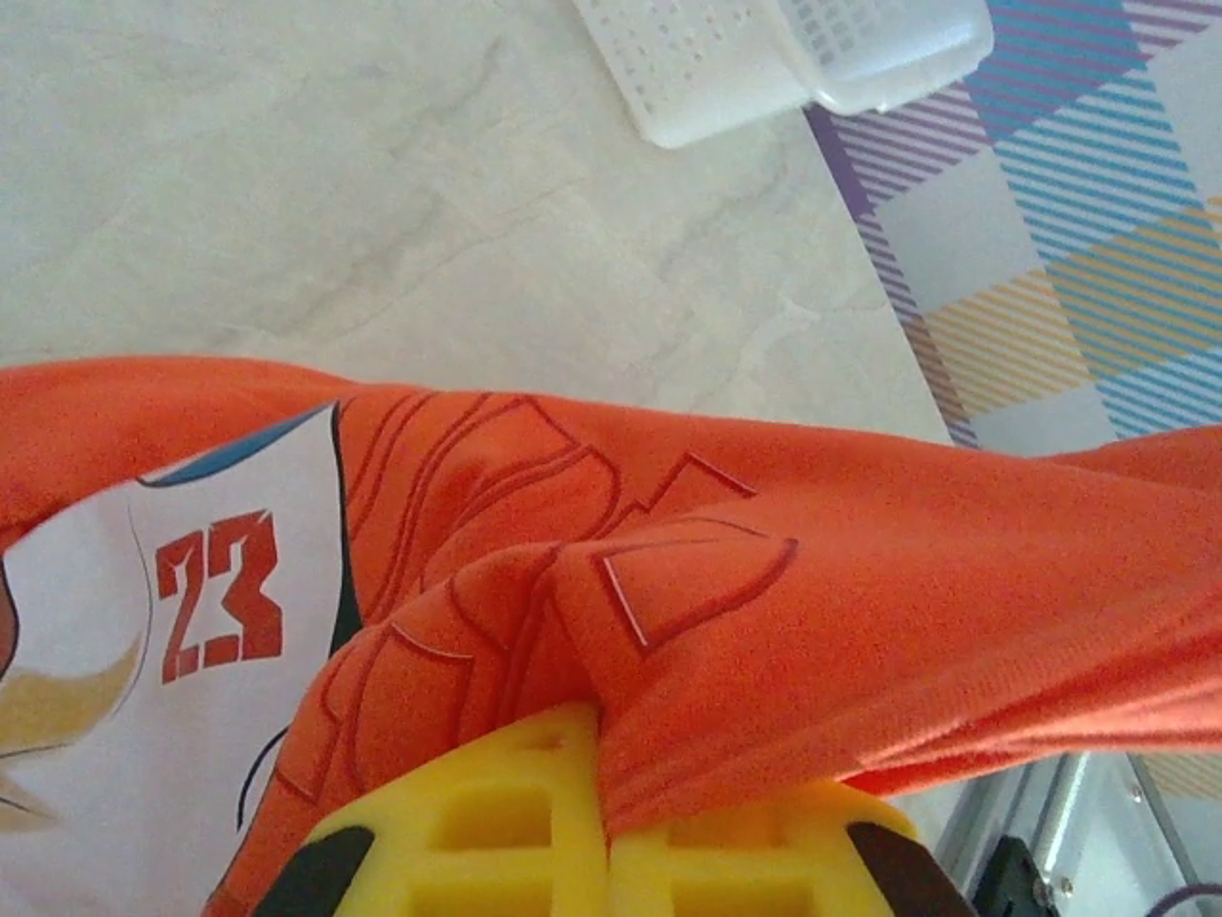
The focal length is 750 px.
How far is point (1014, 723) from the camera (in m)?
0.066
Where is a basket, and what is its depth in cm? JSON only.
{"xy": [701, 67], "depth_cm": 31.9}
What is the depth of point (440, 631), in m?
0.100
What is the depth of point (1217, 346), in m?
0.458
